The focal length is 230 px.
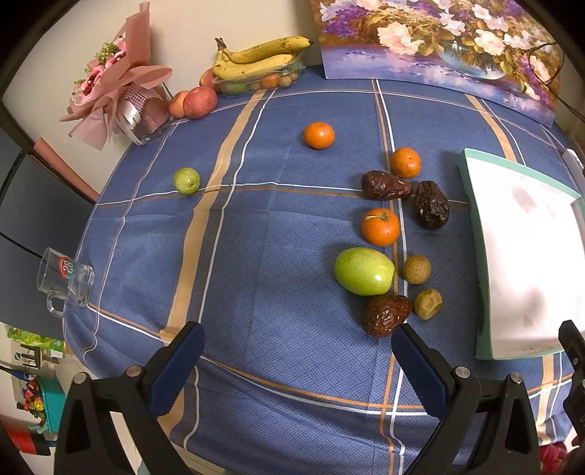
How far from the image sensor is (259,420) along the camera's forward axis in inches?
6.38

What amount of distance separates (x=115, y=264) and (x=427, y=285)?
0.43m

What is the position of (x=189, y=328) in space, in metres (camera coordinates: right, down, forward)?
(-0.048, 0.033, 0.091)

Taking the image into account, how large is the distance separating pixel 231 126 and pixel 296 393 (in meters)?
0.39

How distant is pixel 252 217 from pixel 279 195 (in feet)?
0.13

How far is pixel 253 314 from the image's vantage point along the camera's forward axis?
0.668 ft

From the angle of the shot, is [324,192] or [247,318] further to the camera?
[324,192]

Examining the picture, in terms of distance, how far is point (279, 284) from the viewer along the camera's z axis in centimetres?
20.9

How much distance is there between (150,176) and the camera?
1.109ft

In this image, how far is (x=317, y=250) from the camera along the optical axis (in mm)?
213

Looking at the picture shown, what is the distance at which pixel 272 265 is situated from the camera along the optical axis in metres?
0.22

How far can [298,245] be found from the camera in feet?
0.72

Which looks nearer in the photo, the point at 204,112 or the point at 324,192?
the point at 324,192

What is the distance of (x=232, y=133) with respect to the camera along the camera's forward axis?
31.4 cm

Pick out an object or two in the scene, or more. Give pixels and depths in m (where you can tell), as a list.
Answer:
- green apple [364,271]: 0.164 m
- glass mug [66,280]
- small lime [187,180]: 0.262 m
- fruit container [248,84]: 0.351 m
- pink bouquet [117,84]

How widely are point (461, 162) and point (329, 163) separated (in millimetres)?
165

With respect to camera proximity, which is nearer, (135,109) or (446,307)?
(446,307)

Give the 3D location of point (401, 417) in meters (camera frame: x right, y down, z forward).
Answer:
(0.089, 0.136, 0.139)
